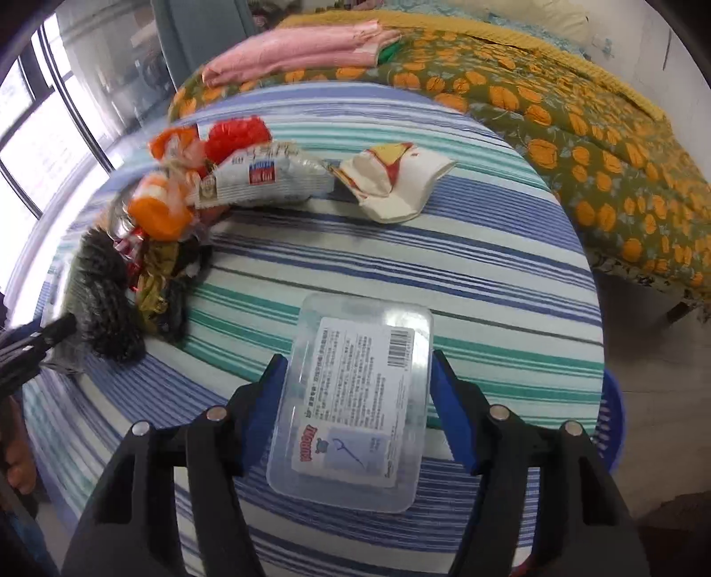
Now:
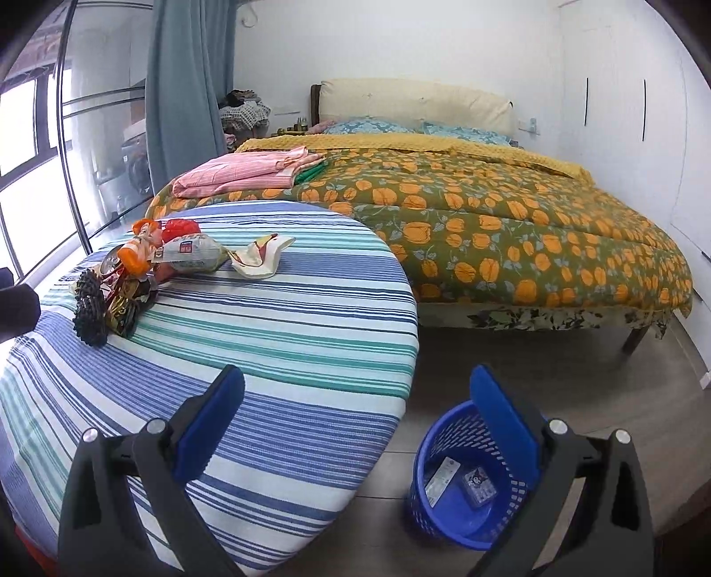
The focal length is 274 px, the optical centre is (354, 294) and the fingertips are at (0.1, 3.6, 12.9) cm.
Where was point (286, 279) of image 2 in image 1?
[440, 226]
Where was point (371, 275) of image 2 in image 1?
[551, 236]
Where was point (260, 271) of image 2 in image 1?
[397, 210]
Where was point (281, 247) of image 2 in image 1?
[438, 174]
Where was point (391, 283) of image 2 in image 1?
[574, 253]
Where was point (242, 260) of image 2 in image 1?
[359, 185]
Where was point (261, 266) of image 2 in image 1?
[393, 198]
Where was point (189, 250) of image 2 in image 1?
[269, 177]
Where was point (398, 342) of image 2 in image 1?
[599, 358]
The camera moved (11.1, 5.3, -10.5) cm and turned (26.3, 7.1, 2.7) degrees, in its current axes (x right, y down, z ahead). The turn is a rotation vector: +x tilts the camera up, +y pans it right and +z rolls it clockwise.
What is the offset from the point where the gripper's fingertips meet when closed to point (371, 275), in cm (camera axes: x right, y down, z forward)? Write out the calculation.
Match in image 1: (551, 236)
Lens distortion: too large to triangulate
Depth ≈ 29.7 cm
Right of the camera = (x - centre x) · depth / focal length = (371 - 354) · 29.7 / 274 = 1.8 cm
Down from the camera = (y - centre y) · depth / focal length = (275 - 294) · 29.7 / 274 = -2.1 cm
From the fingertips = (right, down, depth) - fingertips = (1.8, -2.1, 29.7) - (0.1, 3.6, 12.9) = (1.7, -5.7, 16.8) cm
Between the fingers? no
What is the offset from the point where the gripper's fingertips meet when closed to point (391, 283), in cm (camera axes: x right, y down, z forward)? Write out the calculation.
Match in image 1: (574, 253)
Lens distortion: too large to triangulate
Depth ≈ 28.5 cm
Right of the camera = (x - centre x) · depth / focal length = (391 - 354) · 28.5 / 274 = 3.8 cm
Down from the camera = (y - centre y) · depth / focal length = (283 - 294) · 28.5 / 274 = -1.1 cm
From the fingertips = (right, down, depth) - fingertips = (3.8, -1.1, 28.5) - (0.1, 3.6, 12.9) = (3.7, -4.7, 15.6) cm
Between the fingers? no
